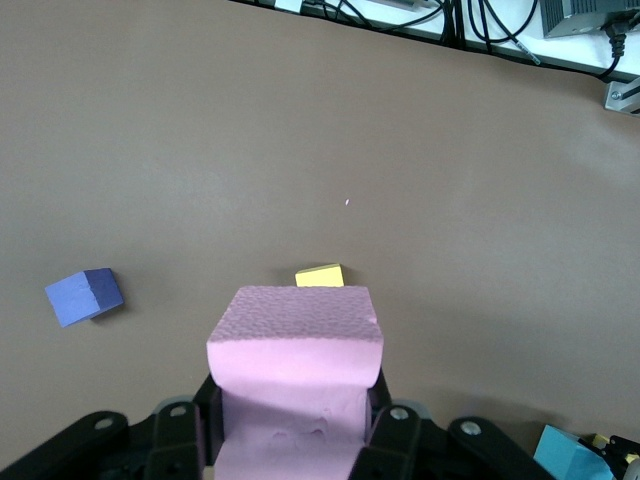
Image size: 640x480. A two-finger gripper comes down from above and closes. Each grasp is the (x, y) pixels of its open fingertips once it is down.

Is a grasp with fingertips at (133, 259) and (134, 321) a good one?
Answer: No

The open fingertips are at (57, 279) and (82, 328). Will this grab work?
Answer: Yes

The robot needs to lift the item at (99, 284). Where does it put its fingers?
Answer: [[78, 268], [100, 322]]

